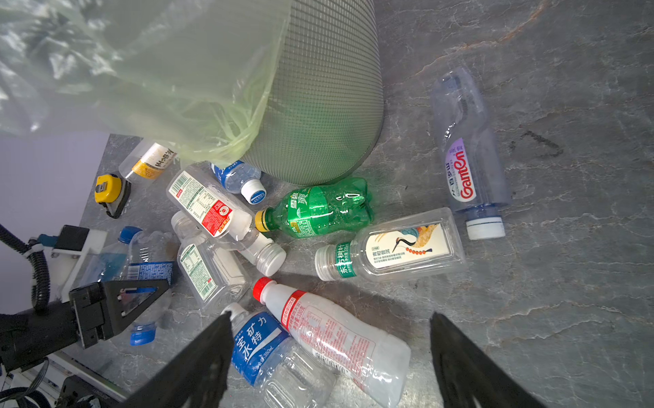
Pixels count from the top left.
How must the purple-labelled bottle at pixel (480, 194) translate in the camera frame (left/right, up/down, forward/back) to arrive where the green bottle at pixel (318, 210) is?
left 6 inches; down 1 inch; forward 2 inches

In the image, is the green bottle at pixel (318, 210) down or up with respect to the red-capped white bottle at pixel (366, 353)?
up

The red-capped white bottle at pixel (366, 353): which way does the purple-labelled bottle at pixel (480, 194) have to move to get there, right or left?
left

